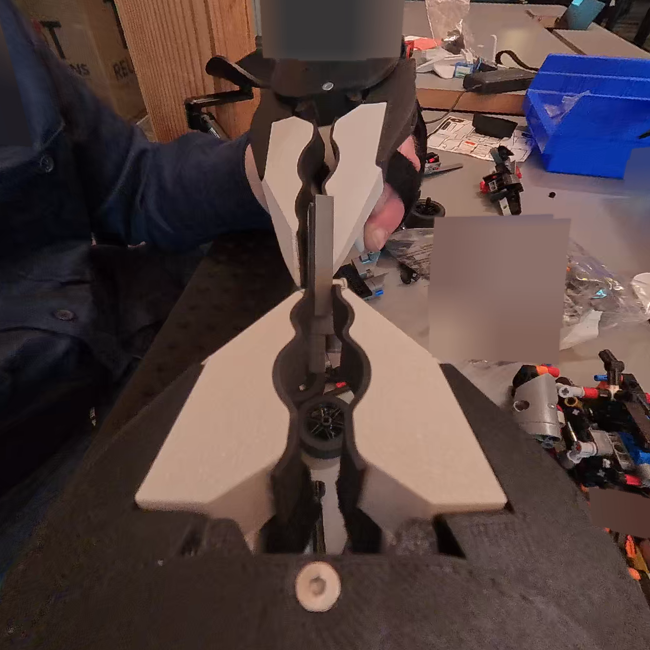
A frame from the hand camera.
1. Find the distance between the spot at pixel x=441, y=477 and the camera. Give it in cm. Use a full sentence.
The spot at pixel x=441, y=477 has a depth from the camera of 6.8 centimeters.
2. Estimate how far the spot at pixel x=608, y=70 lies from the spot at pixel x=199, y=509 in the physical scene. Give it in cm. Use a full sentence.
The real-world distance between the spot at pixel x=199, y=509 and the spot at pixel x=608, y=70 is approximately 83.6 centimeters.
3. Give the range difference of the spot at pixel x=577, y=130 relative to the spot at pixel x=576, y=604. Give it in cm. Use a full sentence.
The spot at pixel x=577, y=130 is farther from the camera than the spot at pixel x=576, y=604 by 44.2 centimeters.
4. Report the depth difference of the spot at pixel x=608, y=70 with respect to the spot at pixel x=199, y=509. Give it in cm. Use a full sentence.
The extra depth of the spot at pixel x=608, y=70 over the spot at pixel x=199, y=509 is 53.7 centimeters.
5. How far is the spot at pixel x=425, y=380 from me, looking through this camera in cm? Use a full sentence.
In camera coordinates, the spot at pixel x=425, y=380 has a depth of 9.0 centimeters.
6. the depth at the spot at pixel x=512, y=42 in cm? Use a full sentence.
Along the camera's viewing axis, the spot at pixel x=512, y=42 is 99.1 centimeters out.
